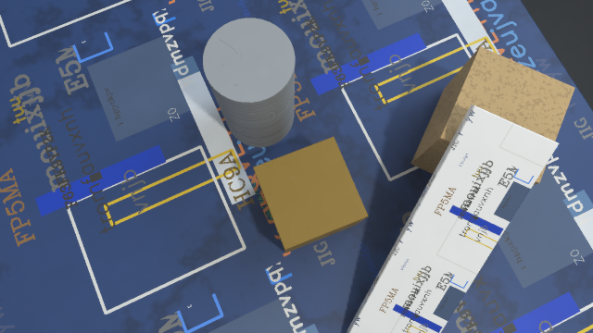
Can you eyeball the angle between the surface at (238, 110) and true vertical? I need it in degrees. About 0 degrees
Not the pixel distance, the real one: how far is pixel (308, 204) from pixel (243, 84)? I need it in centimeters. About 7 cm
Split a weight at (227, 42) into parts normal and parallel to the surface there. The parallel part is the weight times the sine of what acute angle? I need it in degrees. About 0 degrees
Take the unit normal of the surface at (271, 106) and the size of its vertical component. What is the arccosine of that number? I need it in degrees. About 90 degrees
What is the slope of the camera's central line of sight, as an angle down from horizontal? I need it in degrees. About 77 degrees
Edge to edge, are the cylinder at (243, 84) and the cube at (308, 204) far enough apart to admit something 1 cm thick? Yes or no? Yes
